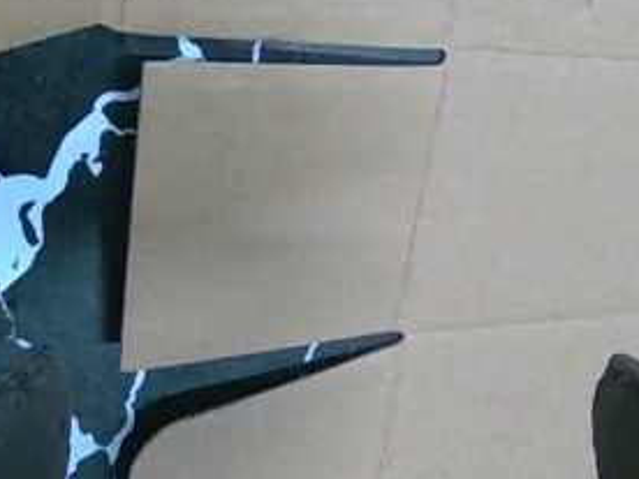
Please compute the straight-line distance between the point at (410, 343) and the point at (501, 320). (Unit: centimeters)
approximately 2.2 centimeters
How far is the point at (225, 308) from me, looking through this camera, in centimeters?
approximately 18.5 centimeters
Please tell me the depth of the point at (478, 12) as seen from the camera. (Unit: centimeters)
approximately 18.2 centimeters
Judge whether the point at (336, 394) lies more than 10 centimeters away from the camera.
yep
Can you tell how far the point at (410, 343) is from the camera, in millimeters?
approximately 208 millimeters
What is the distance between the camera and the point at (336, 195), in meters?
approximately 0.186 meters
